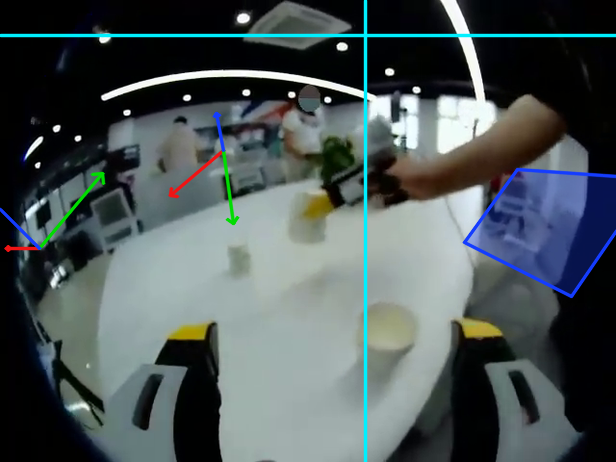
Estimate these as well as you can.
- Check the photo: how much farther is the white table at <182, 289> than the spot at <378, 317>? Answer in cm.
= 18.5
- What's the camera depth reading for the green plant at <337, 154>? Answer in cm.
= 76.4
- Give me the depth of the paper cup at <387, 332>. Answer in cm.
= 19.7
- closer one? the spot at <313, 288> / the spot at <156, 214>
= spot at <313, 288>
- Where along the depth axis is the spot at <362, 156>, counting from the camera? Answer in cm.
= 30.0
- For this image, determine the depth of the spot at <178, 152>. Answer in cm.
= 170.3
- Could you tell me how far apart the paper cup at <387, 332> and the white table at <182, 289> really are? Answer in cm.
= 47.3
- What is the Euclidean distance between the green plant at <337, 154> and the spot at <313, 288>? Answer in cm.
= 55.5
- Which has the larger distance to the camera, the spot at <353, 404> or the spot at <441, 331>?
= spot at <441, 331>
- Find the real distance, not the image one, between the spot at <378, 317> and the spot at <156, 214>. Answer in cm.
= 115.1
